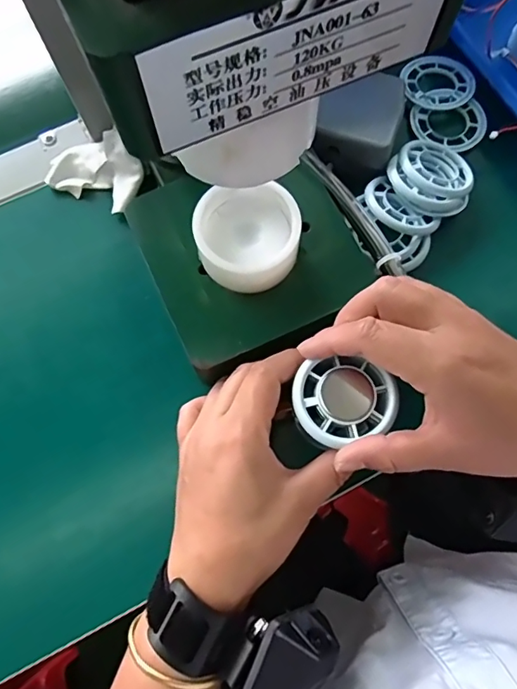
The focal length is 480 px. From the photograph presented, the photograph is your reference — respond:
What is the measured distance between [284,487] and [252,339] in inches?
3.45

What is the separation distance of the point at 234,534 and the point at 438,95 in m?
0.355

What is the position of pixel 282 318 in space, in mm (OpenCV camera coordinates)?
(14, -15, 289)

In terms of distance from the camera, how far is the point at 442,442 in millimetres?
233

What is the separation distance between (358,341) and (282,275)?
7.0cm

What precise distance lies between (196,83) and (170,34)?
0.011 meters

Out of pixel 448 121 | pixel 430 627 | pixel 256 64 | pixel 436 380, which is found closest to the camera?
pixel 256 64

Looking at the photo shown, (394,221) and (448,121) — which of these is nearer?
(394,221)

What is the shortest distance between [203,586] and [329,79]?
0.703 feet

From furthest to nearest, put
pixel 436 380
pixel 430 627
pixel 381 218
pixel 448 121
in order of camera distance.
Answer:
pixel 448 121 → pixel 381 218 → pixel 430 627 → pixel 436 380

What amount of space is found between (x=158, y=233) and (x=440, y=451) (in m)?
0.203

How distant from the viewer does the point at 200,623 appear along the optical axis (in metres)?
0.224

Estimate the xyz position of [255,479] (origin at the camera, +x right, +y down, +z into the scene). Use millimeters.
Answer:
(-2, 67, 238)

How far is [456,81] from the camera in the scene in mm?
384

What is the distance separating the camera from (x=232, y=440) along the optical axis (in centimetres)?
24.1

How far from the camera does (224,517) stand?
23.4 cm

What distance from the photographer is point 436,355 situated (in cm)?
22.1

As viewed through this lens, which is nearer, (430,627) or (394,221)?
(430,627)

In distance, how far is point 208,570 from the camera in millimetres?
229

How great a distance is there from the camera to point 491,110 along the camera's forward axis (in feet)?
1.224

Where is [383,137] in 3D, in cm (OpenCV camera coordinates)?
(8.6, -14.3, 33.3)

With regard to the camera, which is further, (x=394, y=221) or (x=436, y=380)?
(x=394, y=221)

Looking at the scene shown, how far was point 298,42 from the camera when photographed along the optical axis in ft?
0.357
